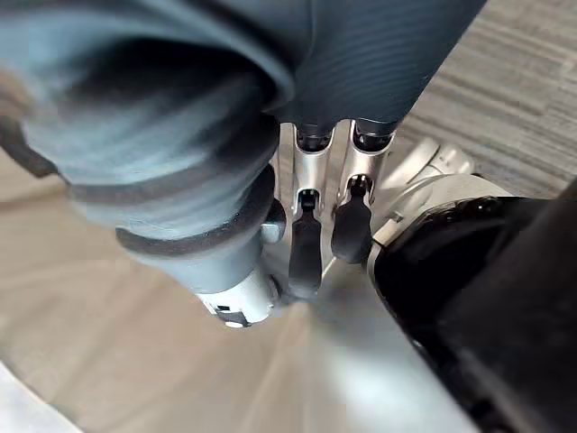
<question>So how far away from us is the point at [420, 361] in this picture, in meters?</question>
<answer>Around 0.114 m.</answer>
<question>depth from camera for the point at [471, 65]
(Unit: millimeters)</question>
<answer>The point at [471, 65] sits about 511 mm away.</answer>
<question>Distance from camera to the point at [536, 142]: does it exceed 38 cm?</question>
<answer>Yes.</answer>
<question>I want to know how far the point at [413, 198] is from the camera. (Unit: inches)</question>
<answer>Maybe 6.9 in.</answer>
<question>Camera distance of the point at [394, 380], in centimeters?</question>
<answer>Maybe 11.8 cm.</answer>
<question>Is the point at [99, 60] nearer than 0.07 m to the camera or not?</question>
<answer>Yes.</answer>
